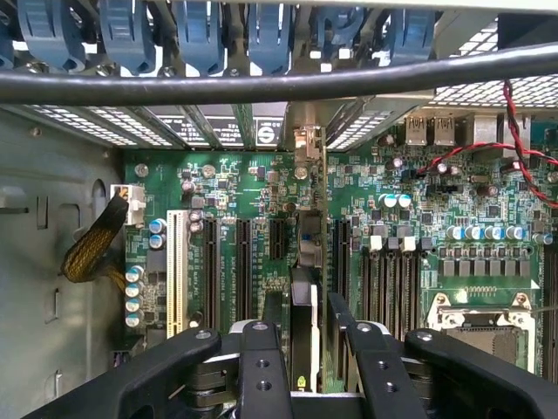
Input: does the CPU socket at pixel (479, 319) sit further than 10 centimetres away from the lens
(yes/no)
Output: yes
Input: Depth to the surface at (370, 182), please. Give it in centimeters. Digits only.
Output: 22.1
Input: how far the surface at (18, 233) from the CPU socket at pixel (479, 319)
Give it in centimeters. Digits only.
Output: 25.9
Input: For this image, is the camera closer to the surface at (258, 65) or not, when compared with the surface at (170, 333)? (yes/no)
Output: yes
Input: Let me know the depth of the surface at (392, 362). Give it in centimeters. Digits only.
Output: 8.7
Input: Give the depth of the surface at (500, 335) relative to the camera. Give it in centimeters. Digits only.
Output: 22.4
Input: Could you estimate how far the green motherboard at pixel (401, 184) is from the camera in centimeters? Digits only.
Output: 22.2
